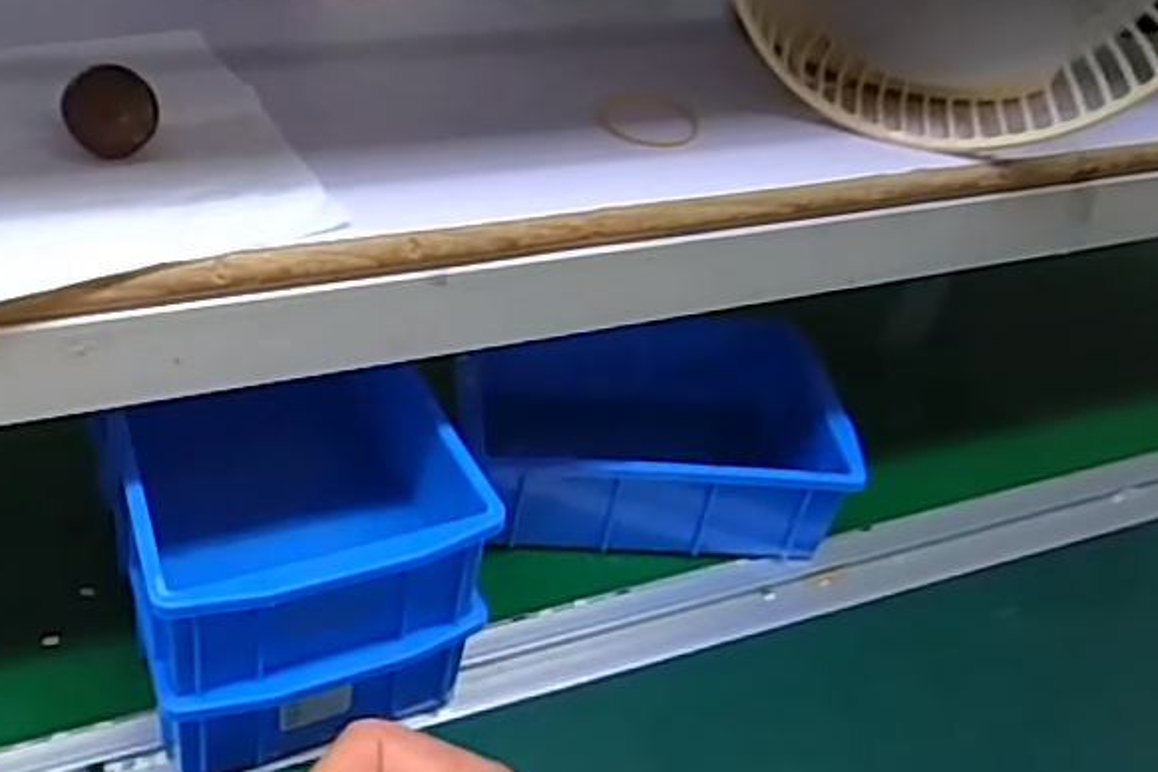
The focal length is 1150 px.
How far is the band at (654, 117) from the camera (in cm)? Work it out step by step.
Edge pixels: (598, 112), (699, 126)
Real size ≈ 4.3 cm
Size in the image = √((699 - 598)² + (126 - 112)²) = 102 px
Distance from the camera = focal length × real size / size in the image = 1150 × 4.3 / 102 = 48.5 cm
